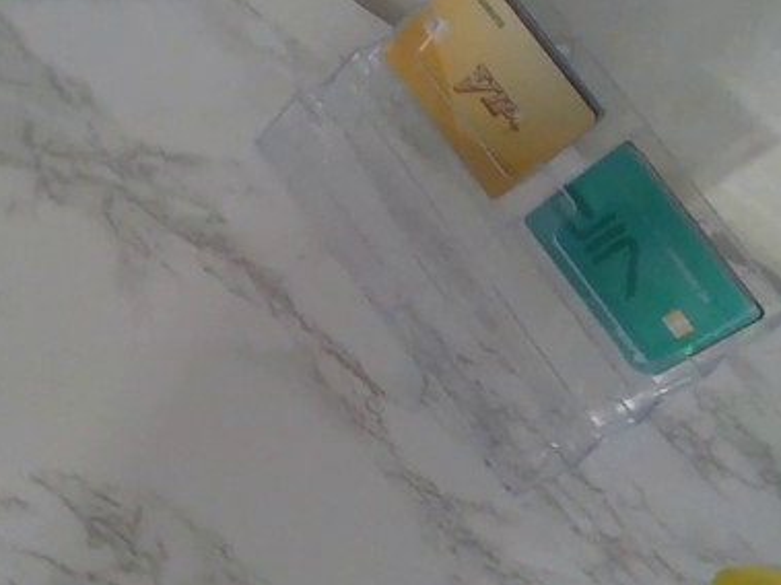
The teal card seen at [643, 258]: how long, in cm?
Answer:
8.9 cm
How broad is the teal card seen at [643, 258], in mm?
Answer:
54 mm
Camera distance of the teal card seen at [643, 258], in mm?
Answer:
337 mm
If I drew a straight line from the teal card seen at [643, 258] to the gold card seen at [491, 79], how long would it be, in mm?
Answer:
99 mm
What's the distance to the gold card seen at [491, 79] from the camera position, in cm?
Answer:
34.3 cm
